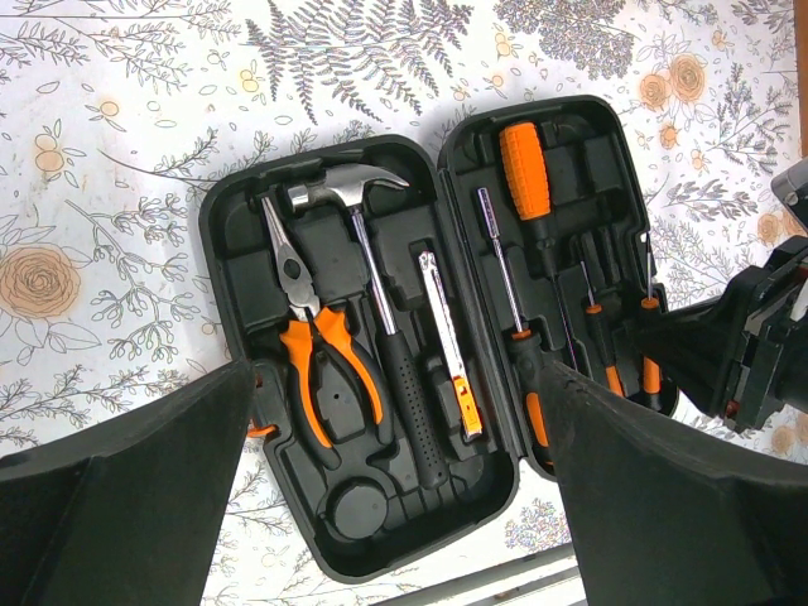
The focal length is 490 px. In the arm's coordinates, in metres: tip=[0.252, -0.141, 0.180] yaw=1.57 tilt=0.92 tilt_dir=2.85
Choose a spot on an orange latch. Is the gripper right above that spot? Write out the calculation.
Orange latch: at (261, 432)
Where the gripper would land: (313, 339)
Error right in the picture ≈ -0.029 m
Error up in the picture ≈ -0.050 m
Picture right, in the arm's axes = (cos(yaw), sin(yaw)) = (cos(1.57), sin(1.57)) = (0.001, 1.000)
Picture up, in the arm's axes = (-sin(yaw), cos(yaw)) = (-1.000, 0.001)
Move = error right · picture right + error up · picture up = -0.029 · (0.001, 1.000) + (-0.050) · (-1.000, 0.001) = (0.050, -0.029) m
Target = tip + move = (0.252, -0.141) + (0.050, -0.029) = (0.302, -0.170) m
Length of the move = √(0.050² + (-0.029)²) = 0.058 m
Lined up (within 0.02 m)? 0.058 ≥ 0.02, so no
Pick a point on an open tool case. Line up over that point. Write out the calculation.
Open tool case: at (342, 556)
Where the gripper would land: (313, 339)
Error right in the picture ≈ 0.019 m
Error up in the picture ≈ -0.134 m
Picture right, in the arm's axes = (cos(yaw), sin(yaw)) = (cos(1.57), sin(1.57)) = (0.001, 1.000)
Picture up, in the arm's axes = (-sin(yaw), cos(yaw)) = (-1.000, 0.001)
Move = error right · picture right + error up · picture up = 0.019 · (0.001, 1.000) + (-0.134) · (-1.000, 0.001) = (0.134, 0.019) m
Target = tip + move = (0.252, -0.141) + (0.134, 0.019) = (0.386, -0.122) m
Length of the move = √(0.134² + 0.019²) = 0.135 m
Lined up before moving (within 0.02 m)? 0.135 ≥ 0.02, so no
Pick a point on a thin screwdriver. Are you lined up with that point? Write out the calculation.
Thin screwdriver: at (509, 292)
Where the gripper would land: (313, 339)
Error right in the picture ≈ 0.131 m
Error up in the picture ≈ 0.028 m
Picture right, in the arm's axes = (cos(yaw), sin(yaw)) = (cos(1.57), sin(1.57)) = (0.001, 1.000)
Picture up, in the arm's axes = (-sin(yaw), cos(yaw)) = (-1.000, 0.001)
Move = error right · picture right + error up · picture up = 0.131 · (0.001, 1.000) + 0.028 · (-1.000, 0.001) = (-0.028, 0.131) m
Target = tip + move = (0.252, -0.141) + (-0.028, 0.131) = (0.224, -0.010) m
Length of the move = √((-0.028)² + 0.131²) = 0.134 m
Lined up (within 0.02 m)? 0.134 ≥ 0.02, so no
